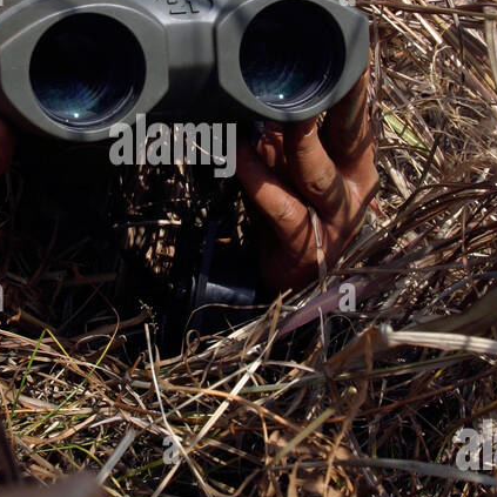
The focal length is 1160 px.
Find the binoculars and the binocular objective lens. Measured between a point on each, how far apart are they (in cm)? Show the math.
Binoculars: at (161, 42), depth ≈ 50.5 cm
Binocular objective lens: at (86, 69), depth ≈ 53.7 cm
Offset across the image ≈ 3.6 cm
Depth offset = 53.7 - 50.5 = 3.2 cm
Straight-line distance = √(offset across the image² + depth offset²) = √(3.6² + 3.2²) = 4.8 cm
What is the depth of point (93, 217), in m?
0.644
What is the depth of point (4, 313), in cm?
62.5
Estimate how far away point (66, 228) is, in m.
0.657
